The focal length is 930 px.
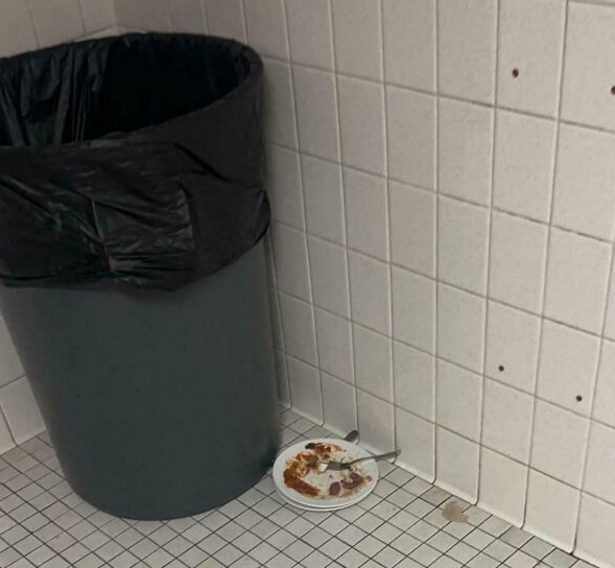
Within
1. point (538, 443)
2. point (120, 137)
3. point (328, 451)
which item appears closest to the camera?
point (120, 137)

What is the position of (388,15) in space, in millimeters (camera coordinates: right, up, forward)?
(102, 336, 1164)

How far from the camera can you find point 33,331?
1.29 metres

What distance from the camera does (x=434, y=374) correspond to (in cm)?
140

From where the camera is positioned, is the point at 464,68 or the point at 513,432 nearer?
the point at 464,68

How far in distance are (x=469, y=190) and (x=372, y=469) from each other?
533 mm

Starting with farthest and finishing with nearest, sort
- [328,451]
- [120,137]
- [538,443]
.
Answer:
[328,451] > [538,443] > [120,137]

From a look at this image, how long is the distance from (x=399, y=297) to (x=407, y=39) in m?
0.39

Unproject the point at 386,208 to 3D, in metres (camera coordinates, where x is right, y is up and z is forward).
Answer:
(0.11, 0.11, 1.31)

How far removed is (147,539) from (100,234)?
547mm

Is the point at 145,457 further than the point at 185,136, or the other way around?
the point at 145,457

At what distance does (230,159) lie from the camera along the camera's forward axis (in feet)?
3.90

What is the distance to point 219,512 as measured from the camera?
147 cm

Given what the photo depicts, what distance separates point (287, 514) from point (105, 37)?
79 cm

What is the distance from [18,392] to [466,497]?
0.79 m

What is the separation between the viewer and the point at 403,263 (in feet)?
4.39

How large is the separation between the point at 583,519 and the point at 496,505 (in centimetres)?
15

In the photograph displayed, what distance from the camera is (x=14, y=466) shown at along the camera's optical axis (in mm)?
1618

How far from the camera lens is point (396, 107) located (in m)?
1.22

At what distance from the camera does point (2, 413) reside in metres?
1.63

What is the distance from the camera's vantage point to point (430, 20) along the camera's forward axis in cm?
112

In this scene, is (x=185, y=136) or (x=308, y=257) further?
(x=308, y=257)

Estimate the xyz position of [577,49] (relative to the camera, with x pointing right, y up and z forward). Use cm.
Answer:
(29, 25, 101)
